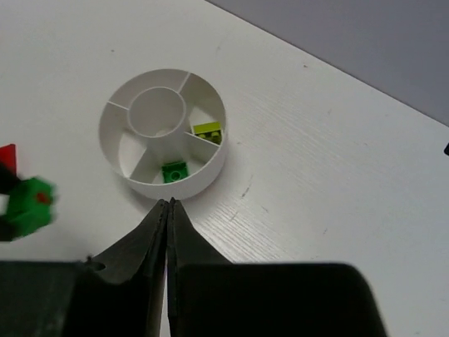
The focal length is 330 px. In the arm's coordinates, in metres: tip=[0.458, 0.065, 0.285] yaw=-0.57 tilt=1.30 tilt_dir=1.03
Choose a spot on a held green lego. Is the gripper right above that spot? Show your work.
Held green lego: at (29, 206)
Where the gripper would land: (205, 272)
Error right in the picture ≈ -0.106 m
Error up in the picture ≈ 0.021 m
Picture right, in the arm's axes = (cos(yaw), sin(yaw)) = (cos(-0.57), sin(-0.57)) = (0.842, -0.540)
Picture up, in the arm's axes = (-sin(yaw), cos(yaw)) = (0.540, 0.842)
Move = error right × picture right + error up × picture up = -0.106 × (0.842, -0.540) + 0.021 × (0.540, 0.842) = (-0.078, 0.075) m
Target = tip + move = (0.458, 0.065) + (-0.078, 0.075) = (0.380, 0.140) m
Distance to move = √((-0.078)² + 0.075²) = 0.108 m
Lined up (within 0.02 m)? 0.108 ≥ 0.02, so no
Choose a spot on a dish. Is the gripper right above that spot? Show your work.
Dish: at (218, 162)
Where the gripper would land: (205, 272)
Error right in the picture ≈ 0.023 m
Error up in the picture ≈ 0.111 m
Picture right, in the arm's axes = (cos(yaw), sin(yaw)) = (cos(-0.57), sin(-0.57)) = (0.842, -0.540)
Picture up, in the arm's axes = (-sin(yaw), cos(yaw)) = (0.540, 0.842)
Move = error right × picture right + error up × picture up = 0.023 × (0.842, -0.540) + 0.111 × (0.540, 0.842) = (0.079, 0.081) m
Target = tip + move = (0.458, 0.065) + (0.079, 0.081) = (0.537, 0.146) m
Distance to move = √(0.079² + 0.081²) = 0.113 m
Lined up (within 0.02 m)? 0.113 ≥ 0.02, so no
